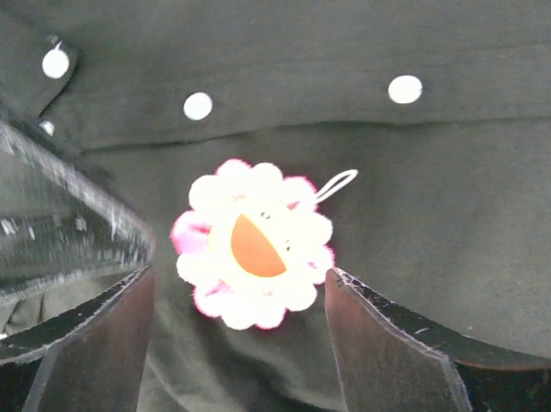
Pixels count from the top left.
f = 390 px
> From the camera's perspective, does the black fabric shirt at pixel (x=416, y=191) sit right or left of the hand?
Right.
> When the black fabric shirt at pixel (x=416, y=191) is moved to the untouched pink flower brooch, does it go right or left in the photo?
Left.
